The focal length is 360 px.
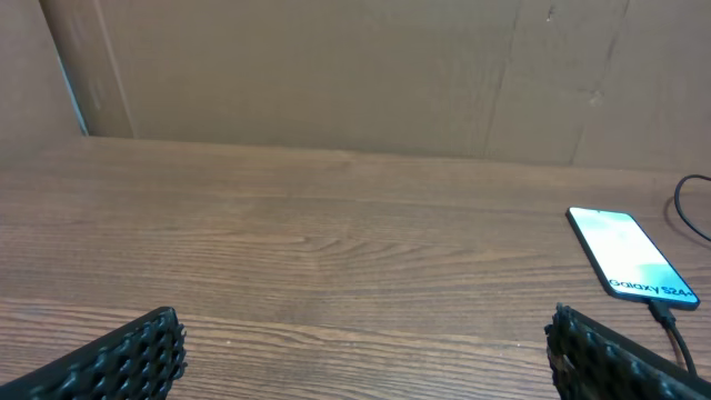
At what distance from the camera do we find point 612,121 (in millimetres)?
568

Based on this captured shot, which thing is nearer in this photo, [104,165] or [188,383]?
[188,383]

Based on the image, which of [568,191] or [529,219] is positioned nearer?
[529,219]

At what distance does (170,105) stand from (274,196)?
12.33 inches

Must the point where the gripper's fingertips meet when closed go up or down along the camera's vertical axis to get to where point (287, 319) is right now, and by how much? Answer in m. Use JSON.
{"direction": "down", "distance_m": 0.067}

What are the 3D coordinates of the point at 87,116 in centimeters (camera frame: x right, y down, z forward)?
(-50.1, -15.7, 66.5)

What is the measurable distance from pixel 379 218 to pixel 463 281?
13.3 centimetres

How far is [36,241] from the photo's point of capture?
1.266 feet

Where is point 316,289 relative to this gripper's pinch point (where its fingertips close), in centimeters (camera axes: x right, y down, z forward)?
(-3.7, 4.9, 24.3)

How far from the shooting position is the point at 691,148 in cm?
57.8

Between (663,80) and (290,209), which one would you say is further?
(663,80)

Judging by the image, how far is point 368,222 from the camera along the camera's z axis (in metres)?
0.435

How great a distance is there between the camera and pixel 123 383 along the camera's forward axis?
0.251 ft

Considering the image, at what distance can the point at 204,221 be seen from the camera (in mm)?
428

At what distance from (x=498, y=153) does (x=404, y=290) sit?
1.223 feet

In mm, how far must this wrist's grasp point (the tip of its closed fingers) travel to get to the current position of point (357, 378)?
192

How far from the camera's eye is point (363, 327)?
0.990ft

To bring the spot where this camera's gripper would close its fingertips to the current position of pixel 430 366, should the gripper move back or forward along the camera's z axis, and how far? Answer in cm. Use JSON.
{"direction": "forward", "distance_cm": 17.7}

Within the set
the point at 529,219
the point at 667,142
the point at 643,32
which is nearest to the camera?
the point at 529,219

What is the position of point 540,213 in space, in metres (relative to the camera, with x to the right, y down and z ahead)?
(0.238, 0.017, 0.465)

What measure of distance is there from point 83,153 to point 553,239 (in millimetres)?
707

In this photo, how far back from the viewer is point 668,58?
516 millimetres

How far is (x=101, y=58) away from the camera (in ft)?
1.996

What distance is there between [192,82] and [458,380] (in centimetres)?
59.7

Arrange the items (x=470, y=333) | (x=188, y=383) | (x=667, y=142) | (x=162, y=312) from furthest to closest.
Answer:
(x=667, y=142) → (x=470, y=333) → (x=188, y=383) → (x=162, y=312)

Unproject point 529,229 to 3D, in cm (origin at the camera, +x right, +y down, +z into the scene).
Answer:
(20.8, 3.5, 43.4)

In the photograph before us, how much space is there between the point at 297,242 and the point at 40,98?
1.822 feet
